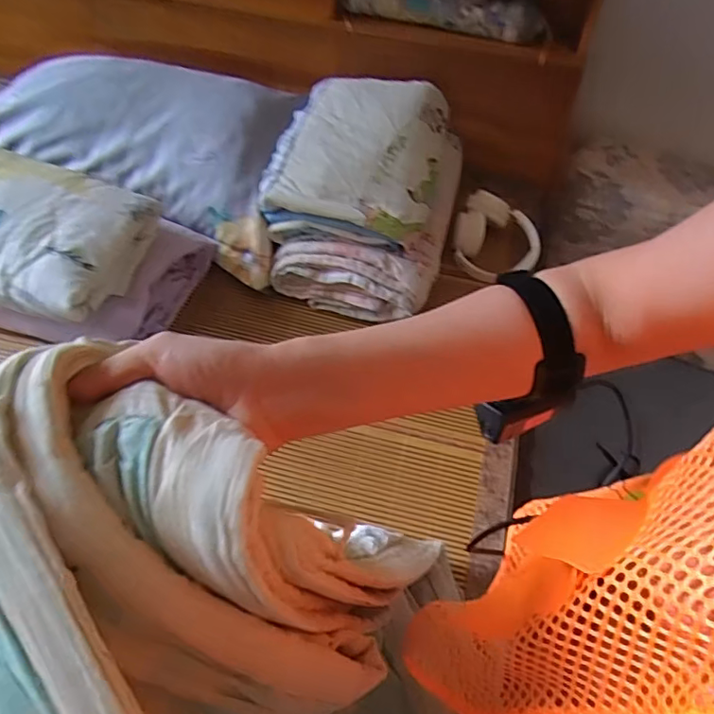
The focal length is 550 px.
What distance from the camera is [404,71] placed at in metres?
1.11

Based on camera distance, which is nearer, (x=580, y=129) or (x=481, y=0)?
(x=481, y=0)

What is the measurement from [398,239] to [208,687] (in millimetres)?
694

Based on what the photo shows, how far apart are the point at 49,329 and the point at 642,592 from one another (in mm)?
845

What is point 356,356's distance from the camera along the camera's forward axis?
0.996ft

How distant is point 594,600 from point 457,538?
51.4 cm

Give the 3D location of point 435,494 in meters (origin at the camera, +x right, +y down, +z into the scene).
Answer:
(0.111, 0.192, 0.774)

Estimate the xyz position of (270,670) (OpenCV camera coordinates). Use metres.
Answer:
(-0.049, 0.180, 0.328)

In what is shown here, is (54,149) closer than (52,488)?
No

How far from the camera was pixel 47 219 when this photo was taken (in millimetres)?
795

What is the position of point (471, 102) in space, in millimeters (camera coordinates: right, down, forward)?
(235, -521, 1090)

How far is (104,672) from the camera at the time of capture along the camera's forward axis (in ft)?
0.81

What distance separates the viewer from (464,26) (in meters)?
1.00

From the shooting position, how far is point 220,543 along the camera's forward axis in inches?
9.72

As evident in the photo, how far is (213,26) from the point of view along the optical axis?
3.639 ft

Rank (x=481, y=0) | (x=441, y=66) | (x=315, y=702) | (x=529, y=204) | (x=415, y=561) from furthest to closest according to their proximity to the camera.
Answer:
(x=529, y=204) → (x=441, y=66) → (x=481, y=0) → (x=415, y=561) → (x=315, y=702)

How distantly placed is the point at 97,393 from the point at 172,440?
0.06 metres

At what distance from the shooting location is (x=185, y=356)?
0.941 ft

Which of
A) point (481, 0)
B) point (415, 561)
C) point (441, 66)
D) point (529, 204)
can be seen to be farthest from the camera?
point (529, 204)

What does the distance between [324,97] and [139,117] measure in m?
0.33

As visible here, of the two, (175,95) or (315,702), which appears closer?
(315,702)

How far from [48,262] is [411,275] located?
1.723 feet

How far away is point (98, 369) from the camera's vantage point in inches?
11.29
